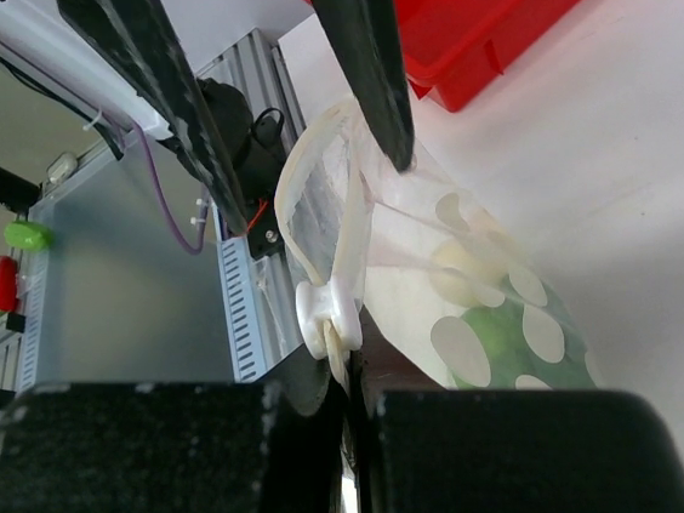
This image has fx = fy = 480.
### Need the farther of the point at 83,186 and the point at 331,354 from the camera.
The point at 83,186.

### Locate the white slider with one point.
326,317

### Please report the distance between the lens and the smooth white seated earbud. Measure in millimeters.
Not in the image.

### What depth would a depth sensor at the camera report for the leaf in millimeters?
Leaf not visible.

